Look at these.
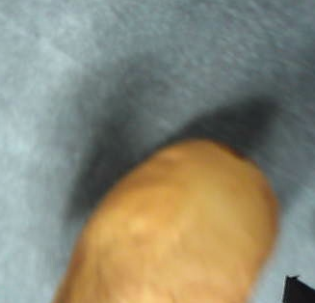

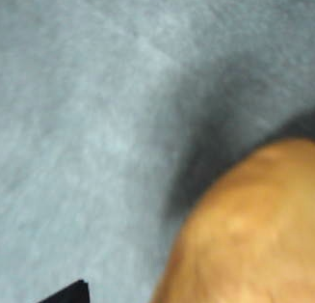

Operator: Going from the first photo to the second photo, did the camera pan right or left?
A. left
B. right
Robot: A.
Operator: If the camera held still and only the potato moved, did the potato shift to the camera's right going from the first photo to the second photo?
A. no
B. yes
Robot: B.
